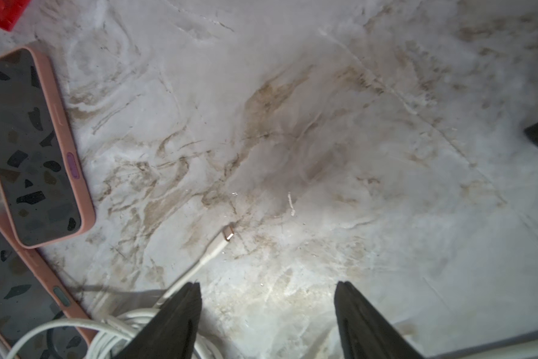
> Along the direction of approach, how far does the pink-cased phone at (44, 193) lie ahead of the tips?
roughly 8 centimeters
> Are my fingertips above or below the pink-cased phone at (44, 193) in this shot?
below
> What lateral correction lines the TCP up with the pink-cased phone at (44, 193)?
19 centimeters left
